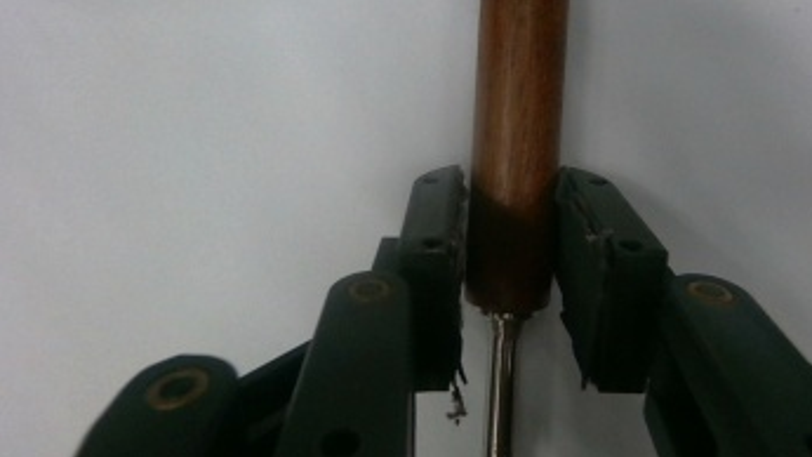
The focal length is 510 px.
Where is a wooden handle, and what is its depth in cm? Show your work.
Pixel: (523, 83)
Opposite edges: (477, 106), (561, 111)
Apparent span = √((561 − 477)² + (111 − 106)²) = 84 px
Actual span ≈ 1.5 cm
Depth = focal length × actual span ÷ apparent span = 510 × 1.5 ÷ 84 = 9.1 cm
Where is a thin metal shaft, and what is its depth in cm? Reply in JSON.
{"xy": [500, 401], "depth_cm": 9.4}
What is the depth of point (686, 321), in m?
0.065
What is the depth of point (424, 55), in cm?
11.4
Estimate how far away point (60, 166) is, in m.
0.122
